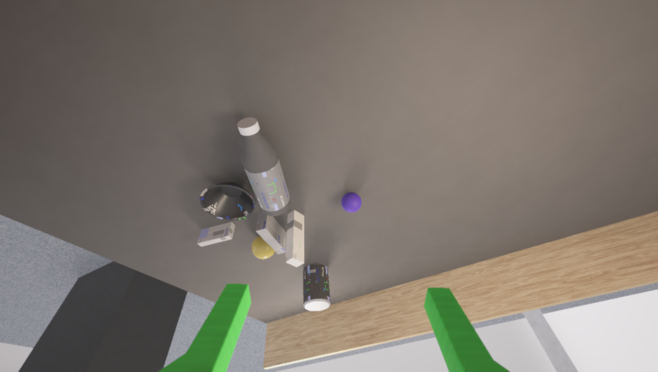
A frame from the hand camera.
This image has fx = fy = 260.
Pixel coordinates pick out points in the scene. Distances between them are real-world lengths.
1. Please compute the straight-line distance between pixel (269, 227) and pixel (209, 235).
0.144m
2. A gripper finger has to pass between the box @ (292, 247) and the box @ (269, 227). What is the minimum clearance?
0.034m
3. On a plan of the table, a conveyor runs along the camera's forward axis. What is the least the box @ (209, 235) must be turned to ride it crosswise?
17°
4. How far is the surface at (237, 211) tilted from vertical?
37°
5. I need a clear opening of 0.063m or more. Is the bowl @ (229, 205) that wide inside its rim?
Yes
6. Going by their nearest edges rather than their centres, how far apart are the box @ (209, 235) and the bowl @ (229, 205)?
0.056m
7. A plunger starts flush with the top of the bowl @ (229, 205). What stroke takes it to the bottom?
0.035m
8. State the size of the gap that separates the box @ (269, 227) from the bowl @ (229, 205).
0.035m
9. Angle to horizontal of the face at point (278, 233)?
90°
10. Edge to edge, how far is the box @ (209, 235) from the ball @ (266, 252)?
0.053m
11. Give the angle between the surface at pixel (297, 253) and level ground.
90°
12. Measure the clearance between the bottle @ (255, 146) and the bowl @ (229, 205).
0.005m
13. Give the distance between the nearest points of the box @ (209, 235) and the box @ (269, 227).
0.070m
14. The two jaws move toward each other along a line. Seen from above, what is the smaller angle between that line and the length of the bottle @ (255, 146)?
85°
